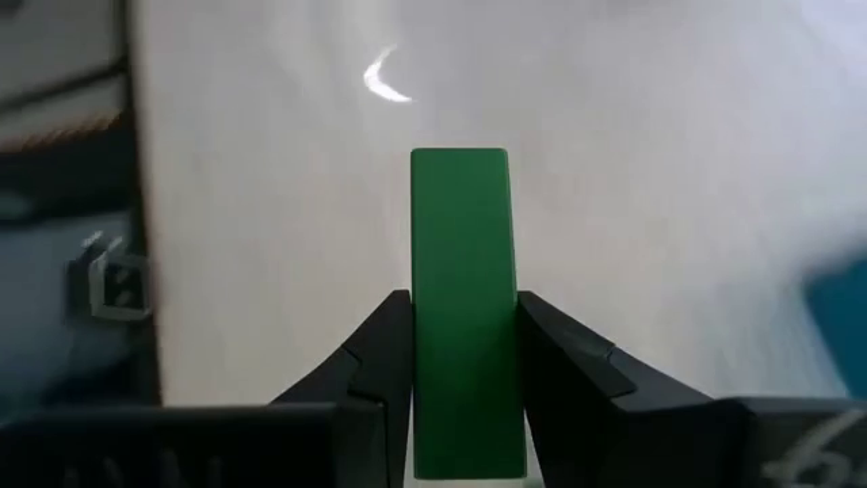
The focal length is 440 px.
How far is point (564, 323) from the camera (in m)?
0.087
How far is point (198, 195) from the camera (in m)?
0.350
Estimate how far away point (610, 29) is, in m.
0.331
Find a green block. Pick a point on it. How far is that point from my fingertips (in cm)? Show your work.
Where the fingertips would meet: pixel (472, 315), depth ≈ 10.9 cm
Green block: pixel (470, 448), depth ≈ 8.8 cm
Ahead = object depth - fingertip depth = 8.8 - 10.9 = -2.1 cm
Right of the fingertips ≈ -0.2 cm
Down from the fingertips ≈ 2.3 cm
Total distance = √(ahead² + right² + down²) = √((-2.1)² + (-0.2)² + 2.3²) = 3.1 cm
